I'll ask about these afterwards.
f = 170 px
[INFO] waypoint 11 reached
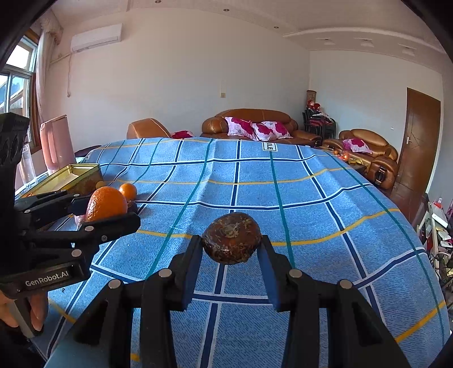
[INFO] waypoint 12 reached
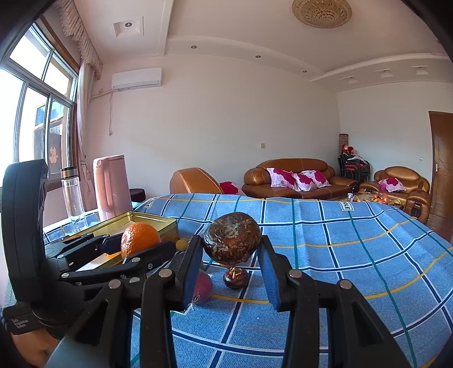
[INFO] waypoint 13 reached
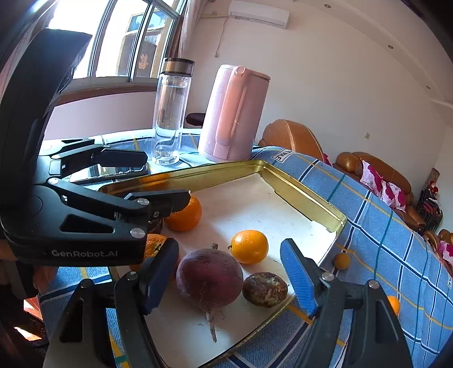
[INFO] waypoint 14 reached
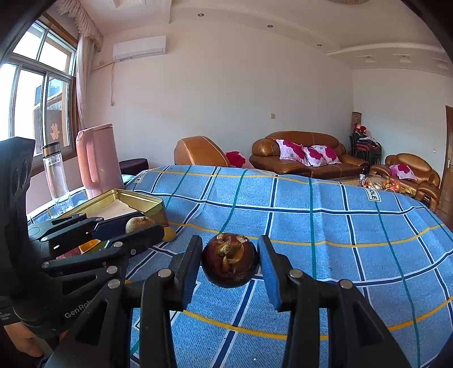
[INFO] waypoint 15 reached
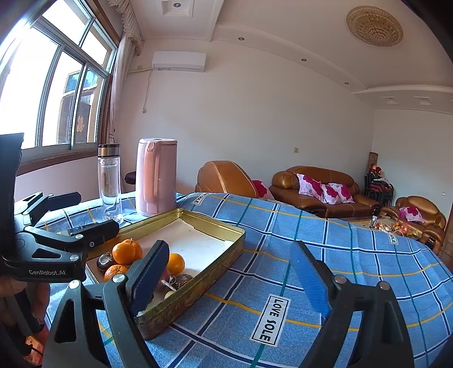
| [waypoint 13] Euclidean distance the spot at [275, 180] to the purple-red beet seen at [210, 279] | 25.4 centimetres. |
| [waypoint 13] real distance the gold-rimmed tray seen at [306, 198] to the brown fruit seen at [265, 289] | 19.8 centimetres. |
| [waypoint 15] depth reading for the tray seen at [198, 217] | 42.6 centimetres. |
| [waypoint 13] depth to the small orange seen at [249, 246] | 16.5 centimetres. |
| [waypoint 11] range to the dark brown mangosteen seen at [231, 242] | 10.4 centimetres. |
